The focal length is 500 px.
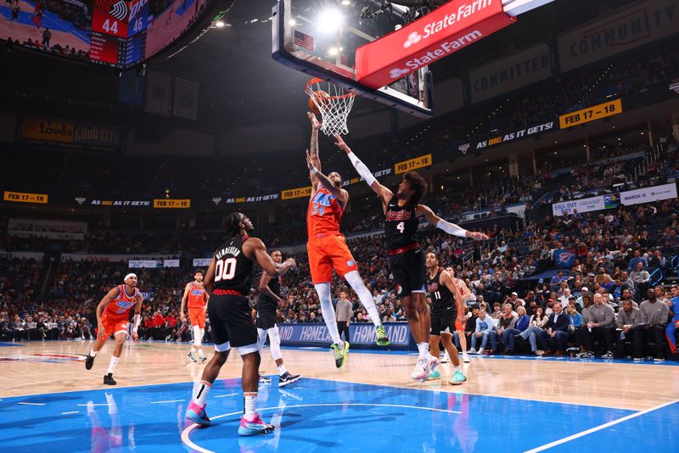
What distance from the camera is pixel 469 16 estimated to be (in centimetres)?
705

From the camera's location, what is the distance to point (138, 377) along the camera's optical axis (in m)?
8.37

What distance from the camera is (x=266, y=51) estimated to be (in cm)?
2959

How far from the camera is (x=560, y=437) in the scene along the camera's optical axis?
12.0 feet

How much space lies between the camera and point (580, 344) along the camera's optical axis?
37.7 ft

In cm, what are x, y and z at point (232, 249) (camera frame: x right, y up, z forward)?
(-98, -22, 461)

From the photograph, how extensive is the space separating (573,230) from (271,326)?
15.3m

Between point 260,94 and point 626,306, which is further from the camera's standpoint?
point 260,94

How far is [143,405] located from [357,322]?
457 inches

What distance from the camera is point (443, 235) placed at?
25.8m

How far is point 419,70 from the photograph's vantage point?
30.5ft

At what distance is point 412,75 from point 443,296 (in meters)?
4.08

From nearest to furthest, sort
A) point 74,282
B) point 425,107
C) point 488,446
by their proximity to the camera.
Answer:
1. point 488,446
2. point 425,107
3. point 74,282

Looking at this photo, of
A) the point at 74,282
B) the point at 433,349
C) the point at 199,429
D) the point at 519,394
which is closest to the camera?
the point at 199,429

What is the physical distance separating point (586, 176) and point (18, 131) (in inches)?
1442

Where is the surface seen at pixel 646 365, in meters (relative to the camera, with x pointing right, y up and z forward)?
(5.59, -2.53, 9.11)

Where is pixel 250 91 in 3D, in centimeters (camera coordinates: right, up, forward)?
(-634, 968, 3575)

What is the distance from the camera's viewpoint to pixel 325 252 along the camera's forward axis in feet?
20.4

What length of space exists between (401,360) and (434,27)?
23.3 feet

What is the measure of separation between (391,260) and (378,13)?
6.03 m

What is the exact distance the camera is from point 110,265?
36625 mm

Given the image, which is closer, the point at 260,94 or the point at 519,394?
the point at 519,394

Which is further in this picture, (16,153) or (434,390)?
(16,153)
